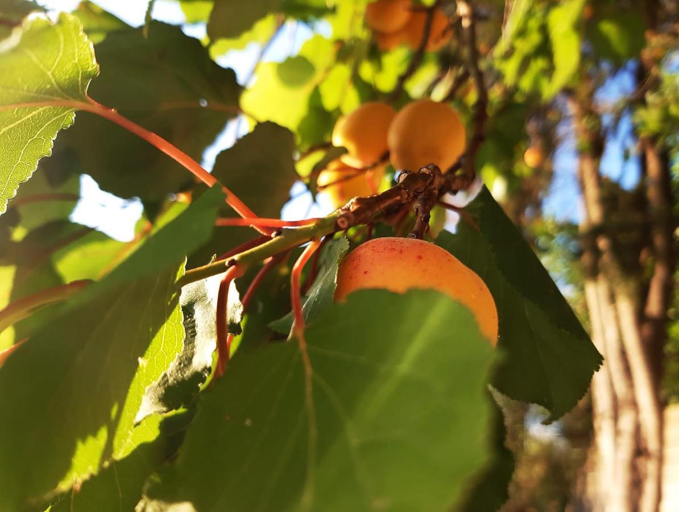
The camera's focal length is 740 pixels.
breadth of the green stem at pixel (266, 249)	0.4 centimetres
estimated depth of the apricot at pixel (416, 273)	19.4 centimetres
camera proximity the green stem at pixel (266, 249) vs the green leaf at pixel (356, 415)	The green leaf
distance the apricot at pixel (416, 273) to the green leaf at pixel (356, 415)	5.5 centimetres
